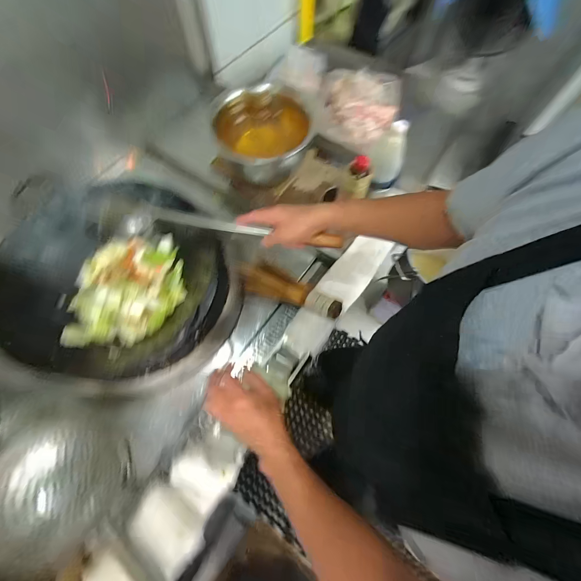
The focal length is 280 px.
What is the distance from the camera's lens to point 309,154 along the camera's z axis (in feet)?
2.750

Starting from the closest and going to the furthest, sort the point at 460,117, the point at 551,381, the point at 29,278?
the point at 551,381 → the point at 29,278 → the point at 460,117

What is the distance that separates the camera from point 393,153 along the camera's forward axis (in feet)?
2.167

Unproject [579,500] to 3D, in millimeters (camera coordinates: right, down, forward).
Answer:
(144, 105, 138)

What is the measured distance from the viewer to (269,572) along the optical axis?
3.107 ft

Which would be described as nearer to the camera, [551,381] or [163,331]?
[551,381]

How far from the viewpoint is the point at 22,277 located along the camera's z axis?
586 mm

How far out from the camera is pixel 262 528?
3.381ft

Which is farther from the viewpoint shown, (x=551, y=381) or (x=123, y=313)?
(x=123, y=313)

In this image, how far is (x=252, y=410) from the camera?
39.5 centimetres

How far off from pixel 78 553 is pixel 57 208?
69.3 cm

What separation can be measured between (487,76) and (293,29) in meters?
0.986

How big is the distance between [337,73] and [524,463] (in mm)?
1168

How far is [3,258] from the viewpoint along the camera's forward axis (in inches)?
22.70

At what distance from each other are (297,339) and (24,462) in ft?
1.913

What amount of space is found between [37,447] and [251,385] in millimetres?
487

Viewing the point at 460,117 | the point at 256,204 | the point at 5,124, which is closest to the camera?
the point at 5,124

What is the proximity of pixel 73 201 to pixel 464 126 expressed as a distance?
68.97 inches

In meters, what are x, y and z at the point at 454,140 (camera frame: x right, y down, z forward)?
(0.907, -0.829, 1.521)

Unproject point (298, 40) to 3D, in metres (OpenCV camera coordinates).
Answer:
(0.034, -1.038, 1.143)

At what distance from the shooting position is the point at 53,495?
0.537 meters

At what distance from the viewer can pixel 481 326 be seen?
0.719ft

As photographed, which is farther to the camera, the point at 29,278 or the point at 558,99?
the point at 558,99
